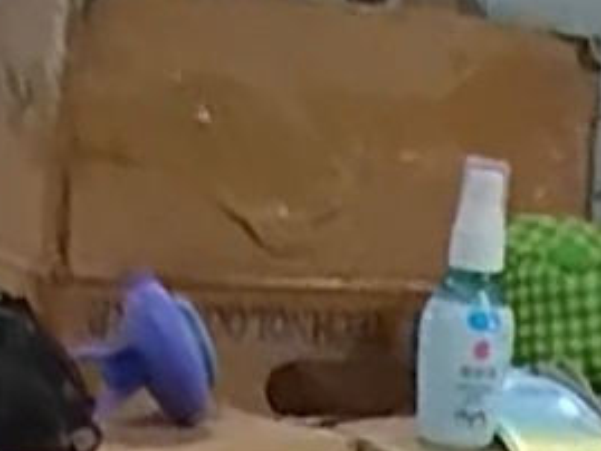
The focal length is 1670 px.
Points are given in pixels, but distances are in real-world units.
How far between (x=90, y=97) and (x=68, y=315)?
12.3 cm

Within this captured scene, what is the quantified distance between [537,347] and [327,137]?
194 mm

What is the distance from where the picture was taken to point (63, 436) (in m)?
0.616

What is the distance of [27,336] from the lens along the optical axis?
2.037 ft

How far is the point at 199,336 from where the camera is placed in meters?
0.712

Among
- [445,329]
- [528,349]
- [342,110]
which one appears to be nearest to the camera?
[445,329]

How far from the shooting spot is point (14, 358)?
0.610 m

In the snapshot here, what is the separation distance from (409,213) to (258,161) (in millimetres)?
112

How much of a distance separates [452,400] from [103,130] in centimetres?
31.1

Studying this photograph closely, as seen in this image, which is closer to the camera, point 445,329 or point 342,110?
point 445,329

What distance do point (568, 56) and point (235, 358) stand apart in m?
0.262

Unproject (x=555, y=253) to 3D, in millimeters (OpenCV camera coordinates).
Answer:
(128, 14, 835)

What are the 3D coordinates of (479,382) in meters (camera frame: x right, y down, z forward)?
(0.075, 0.066, 0.700)

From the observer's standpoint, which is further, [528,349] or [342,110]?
[342,110]

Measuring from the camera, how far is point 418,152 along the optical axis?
3.215ft

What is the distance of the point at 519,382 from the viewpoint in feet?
2.524

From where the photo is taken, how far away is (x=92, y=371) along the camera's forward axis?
27.44 inches

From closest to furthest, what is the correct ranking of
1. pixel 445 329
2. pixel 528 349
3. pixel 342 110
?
pixel 445 329 → pixel 528 349 → pixel 342 110

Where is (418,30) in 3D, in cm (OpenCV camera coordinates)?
(6.7, -11.0, 94.3)

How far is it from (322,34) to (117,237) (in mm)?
161

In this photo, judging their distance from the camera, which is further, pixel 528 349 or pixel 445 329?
pixel 528 349

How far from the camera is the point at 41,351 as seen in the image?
619mm

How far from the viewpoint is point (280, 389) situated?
90.9 centimetres
